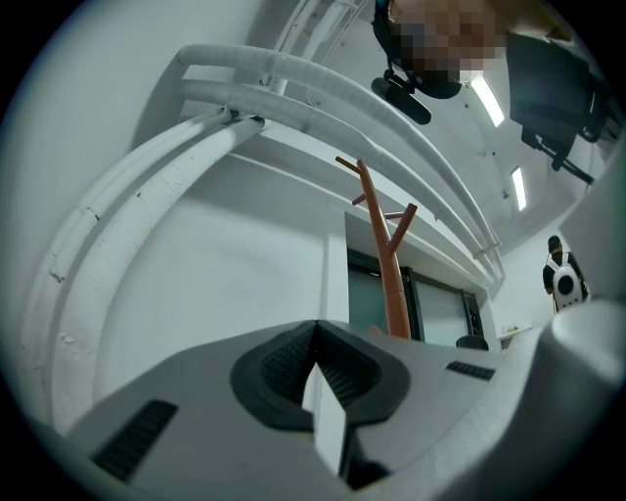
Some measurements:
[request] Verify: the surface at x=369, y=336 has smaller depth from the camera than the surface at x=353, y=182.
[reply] Yes
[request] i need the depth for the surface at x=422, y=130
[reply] Roughly 48.7 inches.
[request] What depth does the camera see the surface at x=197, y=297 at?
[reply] 13.2 inches.
